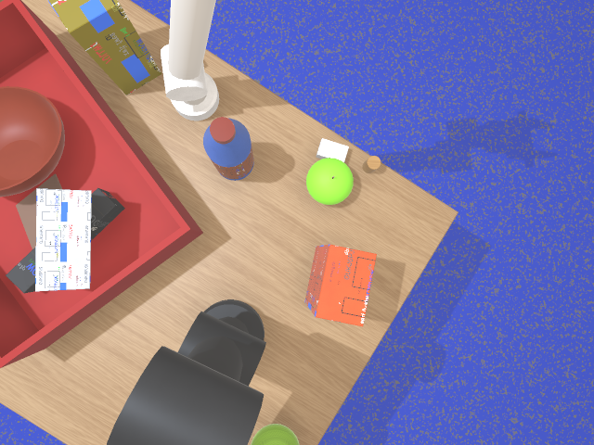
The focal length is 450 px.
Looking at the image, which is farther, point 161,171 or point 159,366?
point 161,171

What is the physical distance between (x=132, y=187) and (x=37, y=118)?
0.586ft

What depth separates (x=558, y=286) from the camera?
1.654 meters

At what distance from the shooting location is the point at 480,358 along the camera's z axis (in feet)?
5.312

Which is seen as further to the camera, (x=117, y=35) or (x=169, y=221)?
(x=169, y=221)

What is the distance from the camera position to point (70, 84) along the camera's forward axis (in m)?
0.727

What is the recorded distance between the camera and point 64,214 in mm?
591

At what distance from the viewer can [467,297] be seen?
1.631 meters

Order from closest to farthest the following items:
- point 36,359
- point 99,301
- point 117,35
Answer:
1. point 117,35
2. point 99,301
3. point 36,359

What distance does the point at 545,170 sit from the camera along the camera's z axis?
1.680 metres

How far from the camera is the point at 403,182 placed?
0.753m

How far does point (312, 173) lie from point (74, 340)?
0.450m

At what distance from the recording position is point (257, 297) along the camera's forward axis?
726 mm

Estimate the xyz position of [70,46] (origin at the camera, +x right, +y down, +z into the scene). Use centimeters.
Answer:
(-36.7, -28.5, 73.4)

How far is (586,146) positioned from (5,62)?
1828 mm

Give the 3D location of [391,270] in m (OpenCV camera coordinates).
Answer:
(0.154, 0.078, 0.742)

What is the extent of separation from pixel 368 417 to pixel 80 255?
50.68 inches

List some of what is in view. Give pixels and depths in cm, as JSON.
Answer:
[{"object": "block", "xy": [331, 150], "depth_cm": 72.6}, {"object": "box", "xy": [109, 40], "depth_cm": 57.9}, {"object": "bottle", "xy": [229, 148], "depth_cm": 57.3}]
